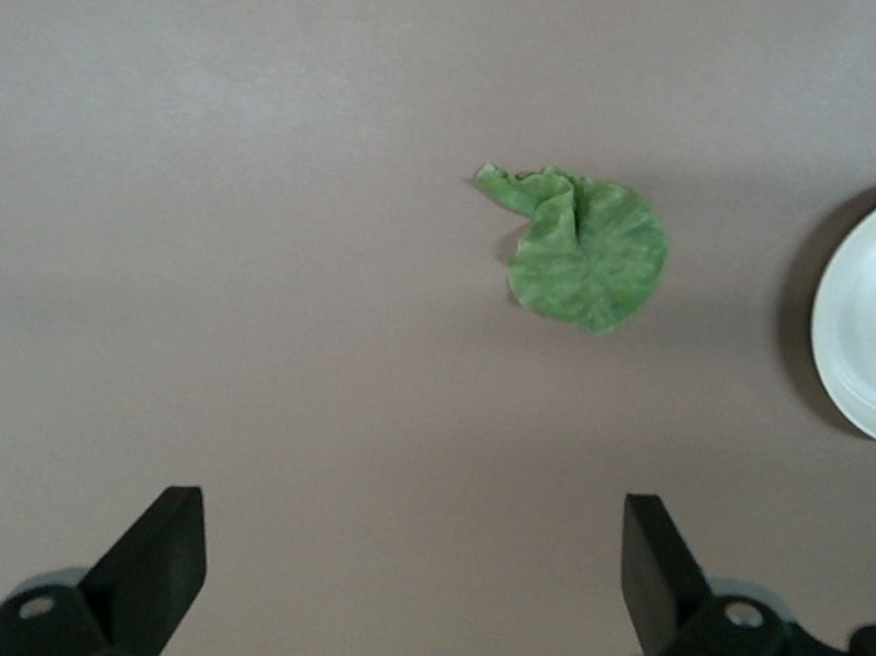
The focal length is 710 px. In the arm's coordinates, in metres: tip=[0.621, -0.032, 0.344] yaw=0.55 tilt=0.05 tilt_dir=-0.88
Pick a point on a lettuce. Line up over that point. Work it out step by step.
Lettuce: at (586, 248)
Where the gripper would land: (442, 281)
Offset right in the picture: about 0.102 m
Offset up in the picture: about 0.022 m
Picture right, in the arm's axes = (cos(yaw), sin(yaw)) = (cos(0.55), sin(0.55)) = (0.853, 0.523)
Picture up, in the arm's axes = (-sin(yaw), cos(yaw)) = (-0.523, 0.853)
Move = offset right * picture right + offset up * picture up = 0.102 * (0.853, 0.523) + 0.022 * (-0.523, 0.853) = (0.075, 0.072) m
Target = tip + move = (0.621, -0.032) + (0.075, 0.072) = (0.696, 0.040) m
Distance to move = sqrt(0.075^2 + 0.072^2) = 0.104 m
Lined up to begin with (within 0.02 m)? 0.104 >= 0.02, so no
